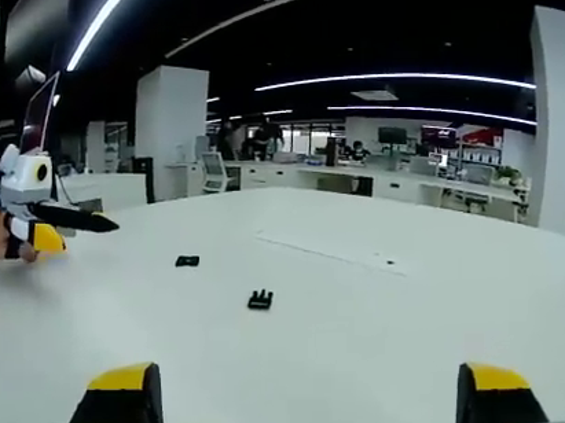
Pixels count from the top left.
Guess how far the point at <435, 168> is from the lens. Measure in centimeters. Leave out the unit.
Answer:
392.0
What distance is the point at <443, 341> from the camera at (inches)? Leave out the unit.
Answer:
7.3
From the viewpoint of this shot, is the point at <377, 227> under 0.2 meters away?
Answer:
Nope.
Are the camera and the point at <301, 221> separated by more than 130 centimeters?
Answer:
Nope.
